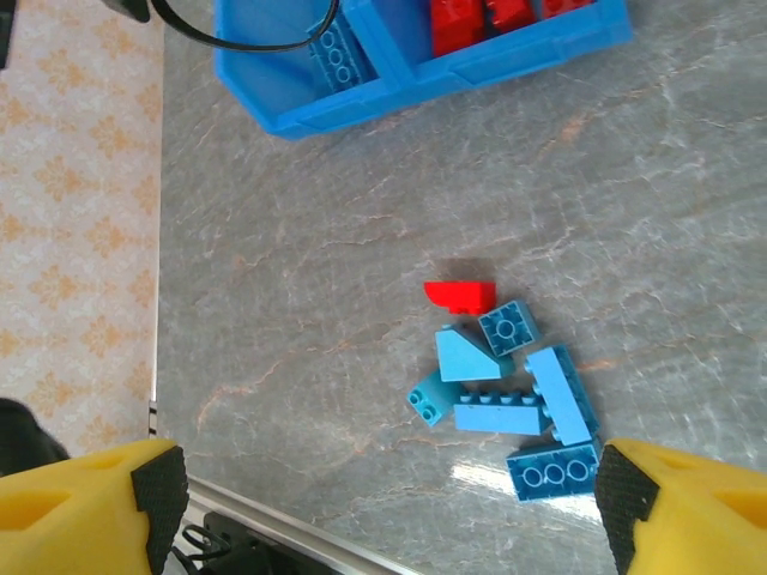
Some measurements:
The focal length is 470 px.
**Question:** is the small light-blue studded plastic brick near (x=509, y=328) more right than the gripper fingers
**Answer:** yep

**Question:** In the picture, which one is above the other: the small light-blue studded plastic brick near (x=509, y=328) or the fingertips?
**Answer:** the small light-blue studded plastic brick near (x=509, y=328)

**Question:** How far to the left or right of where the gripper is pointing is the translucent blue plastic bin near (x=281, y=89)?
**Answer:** left 10 cm

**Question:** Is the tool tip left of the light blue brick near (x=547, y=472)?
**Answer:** yep

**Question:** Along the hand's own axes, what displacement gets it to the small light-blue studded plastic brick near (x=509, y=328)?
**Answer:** right 9 cm, then down 11 cm, then forward 23 cm

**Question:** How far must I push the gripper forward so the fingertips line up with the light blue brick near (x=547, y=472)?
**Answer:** 16 cm

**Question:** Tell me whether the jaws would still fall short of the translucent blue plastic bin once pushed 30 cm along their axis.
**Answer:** yep

